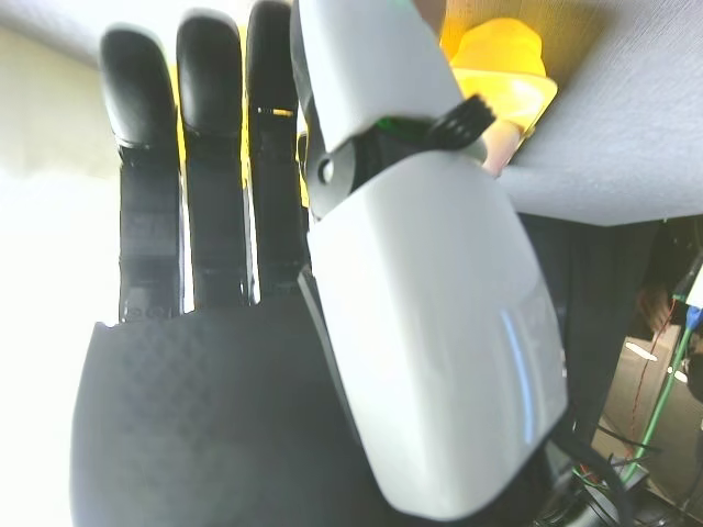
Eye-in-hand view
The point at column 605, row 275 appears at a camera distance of 73.8 centimetres.
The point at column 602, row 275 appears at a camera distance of 73.8 centimetres.
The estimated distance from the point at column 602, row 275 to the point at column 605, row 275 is 0.8 centimetres.
